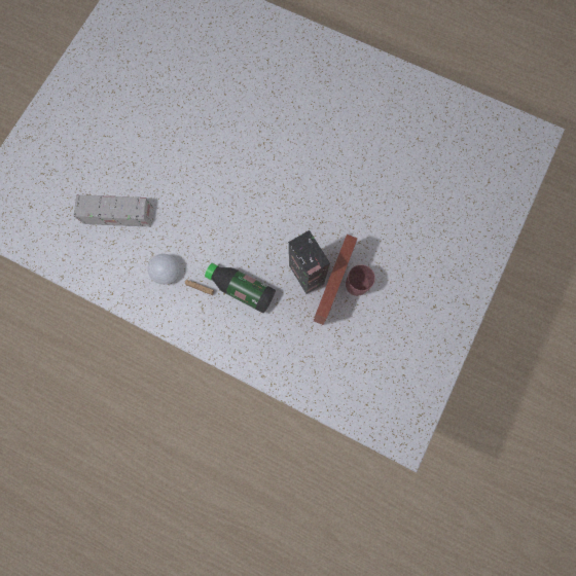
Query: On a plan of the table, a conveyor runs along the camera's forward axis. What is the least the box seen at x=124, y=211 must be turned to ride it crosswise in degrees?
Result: around 3°
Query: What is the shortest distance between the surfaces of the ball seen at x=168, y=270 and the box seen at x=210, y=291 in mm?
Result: around 16 millimetres
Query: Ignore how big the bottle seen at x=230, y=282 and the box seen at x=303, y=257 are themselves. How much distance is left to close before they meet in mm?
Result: around 46 millimetres
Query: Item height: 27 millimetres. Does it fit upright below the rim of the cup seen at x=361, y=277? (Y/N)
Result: Y
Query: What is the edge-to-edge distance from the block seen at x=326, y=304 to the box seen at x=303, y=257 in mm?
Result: around 6 millimetres
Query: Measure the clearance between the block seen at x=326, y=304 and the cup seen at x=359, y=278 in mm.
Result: around 8 millimetres
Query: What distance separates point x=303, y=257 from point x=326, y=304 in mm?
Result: around 97 millimetres
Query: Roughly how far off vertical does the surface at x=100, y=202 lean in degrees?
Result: around 90°
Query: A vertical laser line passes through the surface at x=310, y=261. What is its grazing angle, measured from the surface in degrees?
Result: around 90°
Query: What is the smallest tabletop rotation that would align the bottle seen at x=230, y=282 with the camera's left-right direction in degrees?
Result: around 28°
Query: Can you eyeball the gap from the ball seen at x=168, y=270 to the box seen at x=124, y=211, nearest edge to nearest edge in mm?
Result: around 69 millimetres
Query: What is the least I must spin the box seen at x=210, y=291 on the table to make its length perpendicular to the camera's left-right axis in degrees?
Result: around 65°
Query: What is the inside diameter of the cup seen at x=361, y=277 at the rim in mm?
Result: around 45 millimetres
